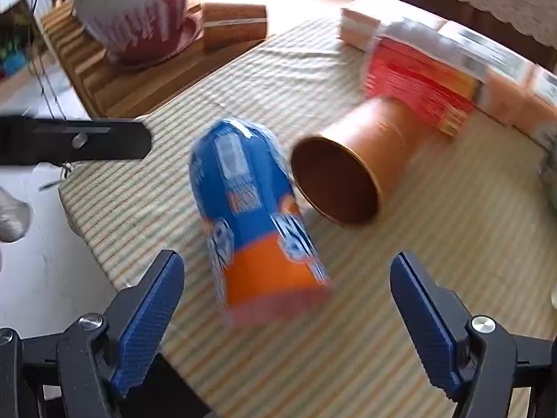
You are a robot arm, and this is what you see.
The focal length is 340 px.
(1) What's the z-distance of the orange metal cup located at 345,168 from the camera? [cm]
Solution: 24.3 cm
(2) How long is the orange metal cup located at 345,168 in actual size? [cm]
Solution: 9.9 cm
